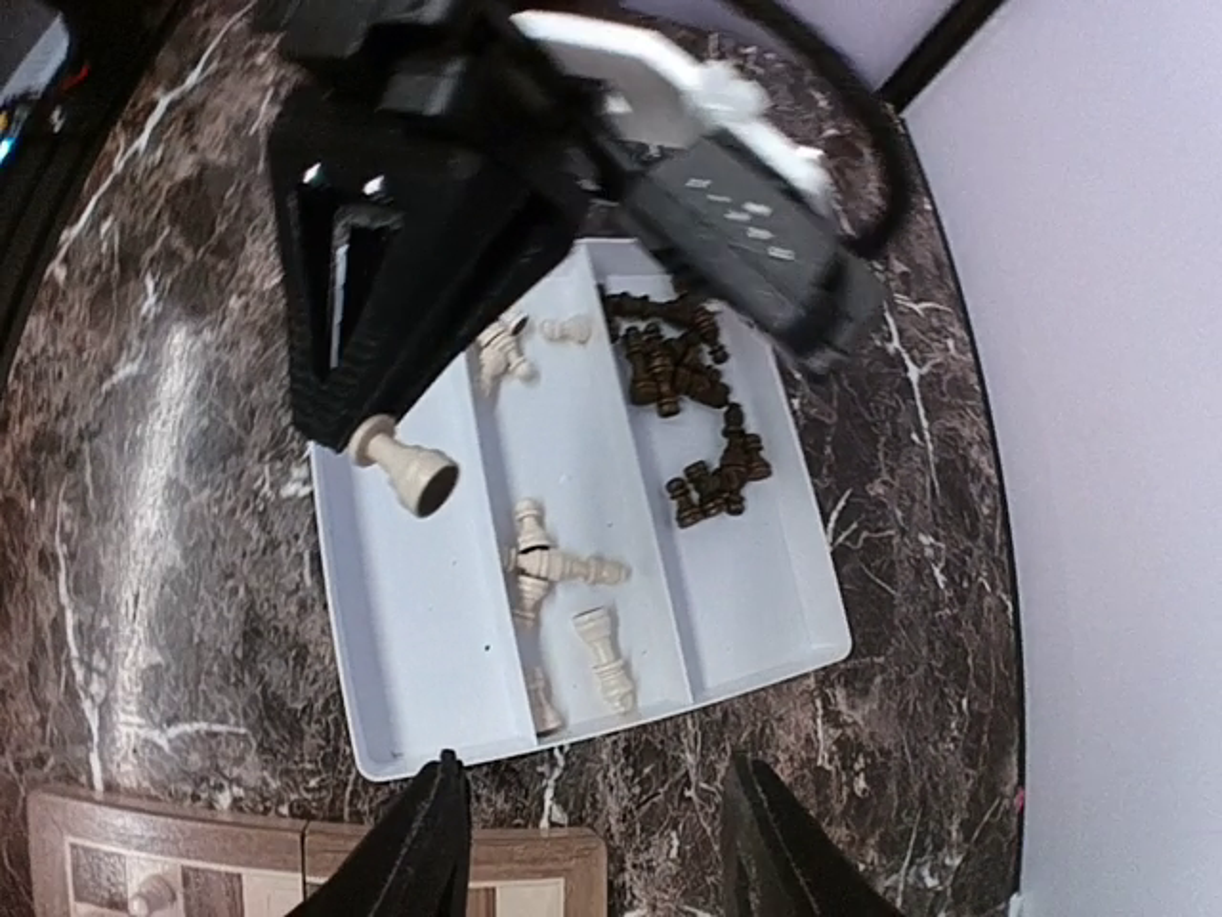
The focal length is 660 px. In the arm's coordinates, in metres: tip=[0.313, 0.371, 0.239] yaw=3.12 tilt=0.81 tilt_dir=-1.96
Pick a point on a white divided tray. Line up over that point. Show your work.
White divided tray: at (728, 610)
Where the gripper would land: (433, 694)
Gap right in the picture ≈ 0.162 m
Gap up in the picture ≈ 0.046 m
Picture right, in the arm's axes = (cos(yaw), sin(yaw)) = (cos(3.12), sin(3.12)) = (-1.000, 0.022)
Picture up, in the arm's axes = (-sin(yaw), cos(yaw)) = (-0.022, -1.000)
Move = gap right × picture right + gap up × picture up = 0.162 × (-1.000, 0.022) + 0.046 × (-0.022, -1.000) = (-0.163, -0.042) m
New position = tip + move = (0.313, 0.371) + (-0.163, -0.042) = (0.150, 0.329) m
Length of the move = √((-0.163)² + (-0.042)²) = 0.168 m
Already lined up (within 0.02 m)? 0.168 ≥ 0.02, so no
